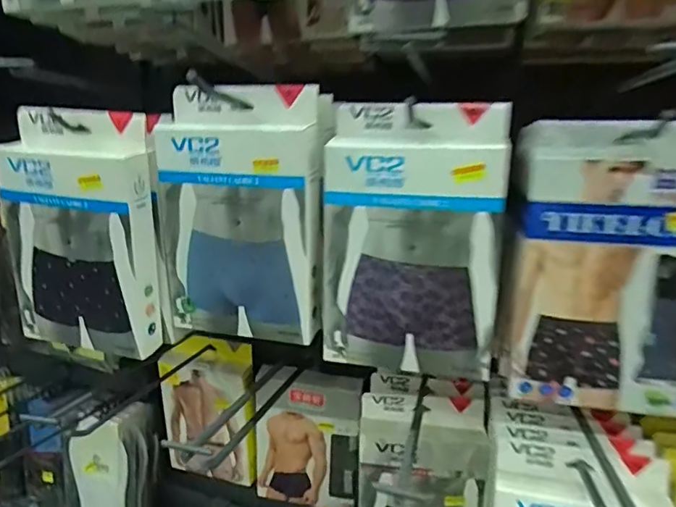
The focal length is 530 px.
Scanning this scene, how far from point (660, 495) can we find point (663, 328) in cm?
15.0

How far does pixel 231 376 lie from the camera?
27.98 inches

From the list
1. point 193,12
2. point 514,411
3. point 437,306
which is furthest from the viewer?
point 514,411

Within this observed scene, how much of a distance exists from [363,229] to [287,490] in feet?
1.682

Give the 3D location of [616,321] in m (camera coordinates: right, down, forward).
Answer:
(0.200, 0.049, 0.400)

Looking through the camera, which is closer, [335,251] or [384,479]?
[335,251]

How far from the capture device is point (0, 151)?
0.420m

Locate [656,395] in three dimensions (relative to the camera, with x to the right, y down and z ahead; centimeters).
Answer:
(23.4, 10.5, 41.1)

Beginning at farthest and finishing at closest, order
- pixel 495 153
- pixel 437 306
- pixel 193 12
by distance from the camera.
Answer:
pixel 193 12 → pixel 437 306 → pixel 495 153

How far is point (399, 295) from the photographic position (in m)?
0.417

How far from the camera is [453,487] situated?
22.77 inches

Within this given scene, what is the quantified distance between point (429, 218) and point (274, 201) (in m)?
0.116

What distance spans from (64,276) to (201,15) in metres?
0.264

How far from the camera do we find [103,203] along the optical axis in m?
0.410

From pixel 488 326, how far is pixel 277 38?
0.328m

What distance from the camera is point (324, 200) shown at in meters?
0.413

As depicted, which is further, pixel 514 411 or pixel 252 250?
pixel 514 411

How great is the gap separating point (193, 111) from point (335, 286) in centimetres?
19.0

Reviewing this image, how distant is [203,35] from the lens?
51.9 centimetres

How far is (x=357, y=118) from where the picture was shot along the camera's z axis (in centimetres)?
42.0

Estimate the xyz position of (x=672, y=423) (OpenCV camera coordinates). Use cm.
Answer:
(32.5, 16.6, 54.4)

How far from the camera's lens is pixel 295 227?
419 millimetres
